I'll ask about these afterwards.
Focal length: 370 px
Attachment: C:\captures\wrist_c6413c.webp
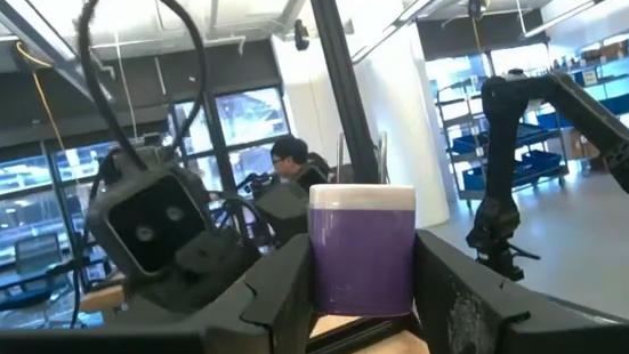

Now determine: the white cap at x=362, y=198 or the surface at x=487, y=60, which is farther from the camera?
The surface at x=487, y=60

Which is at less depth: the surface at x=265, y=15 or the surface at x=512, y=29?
The surface at x=265, y=15

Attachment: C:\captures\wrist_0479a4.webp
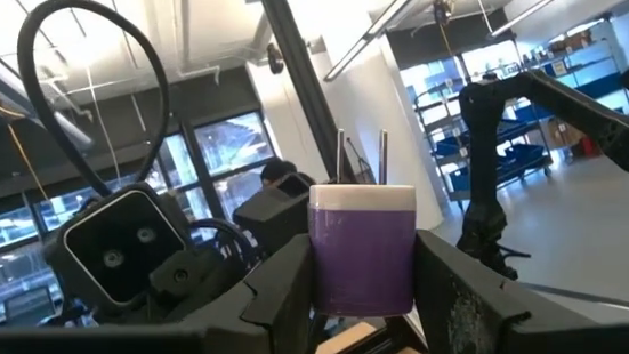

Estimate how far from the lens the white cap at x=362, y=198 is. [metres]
0.10m

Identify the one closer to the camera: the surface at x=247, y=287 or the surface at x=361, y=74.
The surface at x=247, y=287

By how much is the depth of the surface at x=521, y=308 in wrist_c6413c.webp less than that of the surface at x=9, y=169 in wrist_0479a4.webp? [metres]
4.09m

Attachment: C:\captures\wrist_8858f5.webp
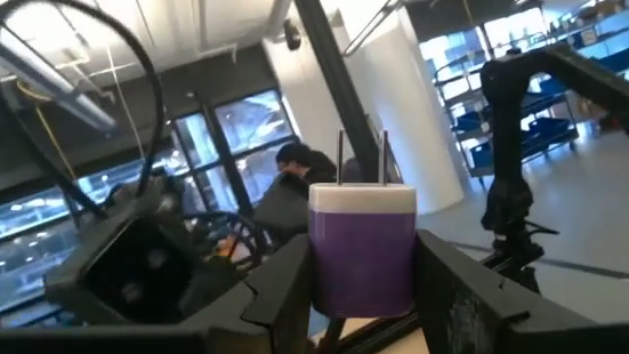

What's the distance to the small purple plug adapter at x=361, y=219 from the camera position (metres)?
0.10m

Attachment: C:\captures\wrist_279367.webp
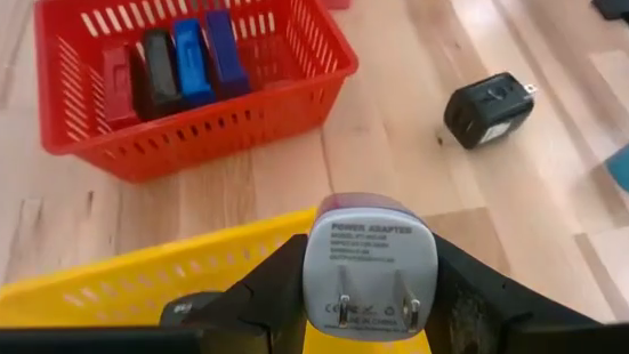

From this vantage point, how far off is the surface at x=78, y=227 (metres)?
0.21m

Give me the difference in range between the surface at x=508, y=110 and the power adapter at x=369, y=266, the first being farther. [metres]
0.13m

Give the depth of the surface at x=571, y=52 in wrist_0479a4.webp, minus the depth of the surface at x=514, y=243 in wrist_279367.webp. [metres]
4.38m

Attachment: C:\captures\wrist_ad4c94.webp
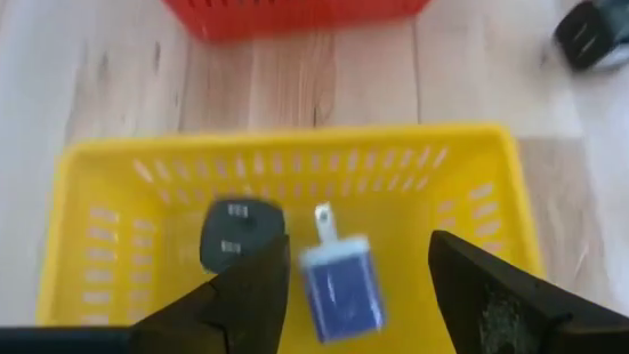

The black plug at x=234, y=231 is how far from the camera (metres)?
0.13m

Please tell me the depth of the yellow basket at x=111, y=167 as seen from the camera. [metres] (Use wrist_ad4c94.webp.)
0.13m

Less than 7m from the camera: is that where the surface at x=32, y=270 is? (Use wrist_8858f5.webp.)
Yes

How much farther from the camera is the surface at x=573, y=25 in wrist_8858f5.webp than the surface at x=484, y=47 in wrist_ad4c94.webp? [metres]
4.26m

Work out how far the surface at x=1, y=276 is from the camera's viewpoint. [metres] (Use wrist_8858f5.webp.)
4.02m

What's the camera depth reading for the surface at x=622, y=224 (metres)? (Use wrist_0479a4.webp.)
2.75m

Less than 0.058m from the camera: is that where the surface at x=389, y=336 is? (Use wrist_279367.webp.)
No

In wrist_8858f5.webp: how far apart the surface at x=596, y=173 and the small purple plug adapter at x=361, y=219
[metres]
4.61m

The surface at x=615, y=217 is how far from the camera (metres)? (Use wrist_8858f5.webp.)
2.59m

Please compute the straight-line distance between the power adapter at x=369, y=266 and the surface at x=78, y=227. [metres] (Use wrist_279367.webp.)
0.19m

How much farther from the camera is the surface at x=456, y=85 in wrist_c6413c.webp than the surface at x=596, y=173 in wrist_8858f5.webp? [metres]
1.13m

